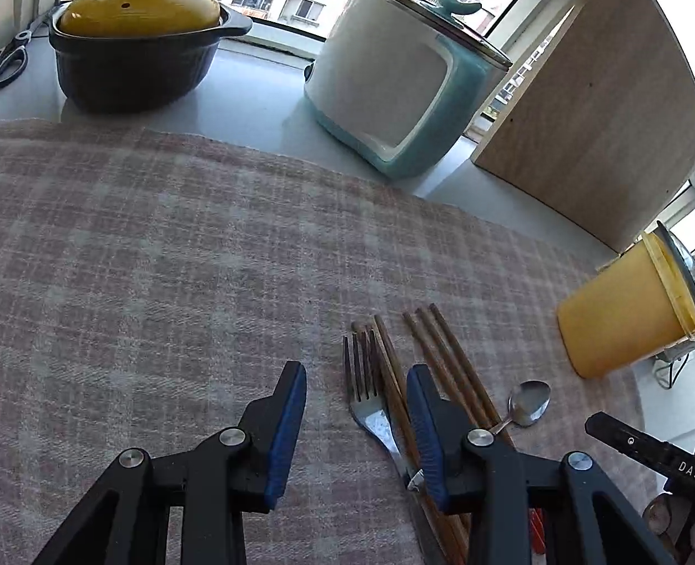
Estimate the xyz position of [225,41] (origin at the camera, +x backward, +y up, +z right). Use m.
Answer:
(-0.329, 0.301, -0.154)

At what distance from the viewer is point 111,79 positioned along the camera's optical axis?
0.17m

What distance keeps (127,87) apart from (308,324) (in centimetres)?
22.3

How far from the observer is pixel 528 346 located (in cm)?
27.3

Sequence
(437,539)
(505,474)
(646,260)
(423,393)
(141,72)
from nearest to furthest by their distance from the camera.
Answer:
1. (505,474)
2. (423,393)
3. (437,539)
4. (141,72)
5. (646,260)

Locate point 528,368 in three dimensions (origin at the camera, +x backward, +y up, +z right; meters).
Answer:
(-0.257, -0.074, 0.154)

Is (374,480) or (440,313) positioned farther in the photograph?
(440,313)

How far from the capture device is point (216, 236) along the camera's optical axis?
0.19 metres

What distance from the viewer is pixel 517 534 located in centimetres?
4.4

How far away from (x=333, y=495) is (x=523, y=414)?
0.16 metres

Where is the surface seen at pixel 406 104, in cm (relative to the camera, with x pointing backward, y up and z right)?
(-24.3, 14.2, 4.6)

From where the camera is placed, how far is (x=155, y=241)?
0.17 metres

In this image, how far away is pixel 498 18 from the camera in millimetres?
345

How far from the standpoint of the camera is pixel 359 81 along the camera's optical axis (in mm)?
251

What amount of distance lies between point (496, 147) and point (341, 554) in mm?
467

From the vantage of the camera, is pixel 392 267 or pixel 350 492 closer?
pixel 350 492

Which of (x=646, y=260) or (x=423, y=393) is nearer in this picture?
(x=423, y=393)

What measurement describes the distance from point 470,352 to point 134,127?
307 mm

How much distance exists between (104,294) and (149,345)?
0.04m

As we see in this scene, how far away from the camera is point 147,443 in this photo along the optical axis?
122 mm

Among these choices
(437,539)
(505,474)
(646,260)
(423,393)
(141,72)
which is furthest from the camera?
(646,260)

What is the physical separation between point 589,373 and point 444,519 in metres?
0.24

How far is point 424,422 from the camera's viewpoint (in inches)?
3.34
